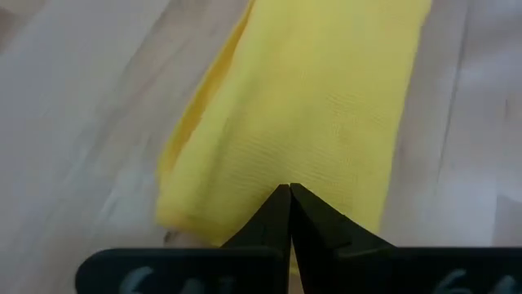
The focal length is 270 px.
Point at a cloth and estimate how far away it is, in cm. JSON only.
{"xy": [290, 118], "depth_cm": 11.8}
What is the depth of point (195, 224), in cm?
10.4
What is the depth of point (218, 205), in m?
0.10
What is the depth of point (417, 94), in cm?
16.3
